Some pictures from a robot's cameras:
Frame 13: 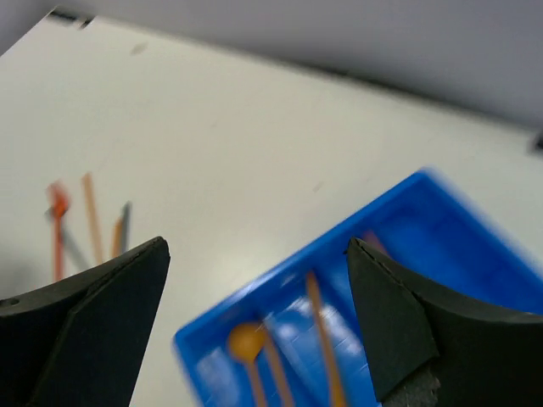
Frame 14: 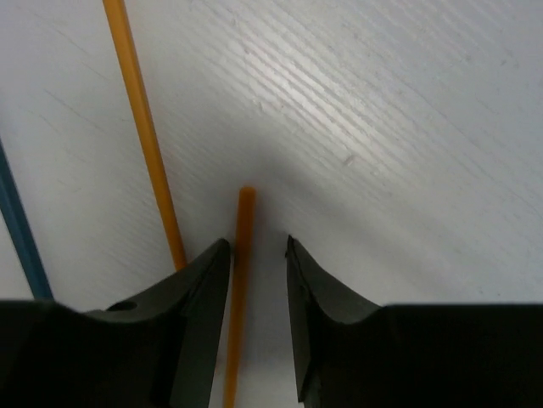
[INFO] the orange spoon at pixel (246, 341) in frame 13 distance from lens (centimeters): 39.0
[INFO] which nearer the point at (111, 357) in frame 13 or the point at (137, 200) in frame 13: point at (111, 357) in frame 13
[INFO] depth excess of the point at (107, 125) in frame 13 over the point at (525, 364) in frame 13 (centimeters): 52.7
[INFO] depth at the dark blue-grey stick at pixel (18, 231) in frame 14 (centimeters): 14.5
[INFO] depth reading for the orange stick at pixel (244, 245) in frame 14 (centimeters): 14.9
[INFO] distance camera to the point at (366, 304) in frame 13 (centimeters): 12.0
